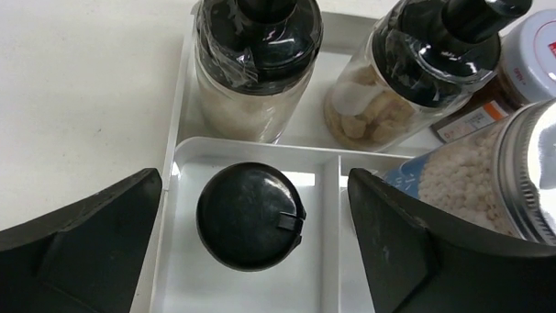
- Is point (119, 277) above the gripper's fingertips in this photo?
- no
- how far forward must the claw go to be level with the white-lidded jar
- 7.0 cm
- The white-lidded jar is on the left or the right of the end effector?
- right
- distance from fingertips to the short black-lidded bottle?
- 2.0 cm
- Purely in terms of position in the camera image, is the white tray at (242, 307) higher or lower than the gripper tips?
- lower
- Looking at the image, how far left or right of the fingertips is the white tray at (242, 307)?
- 0.8 cm left
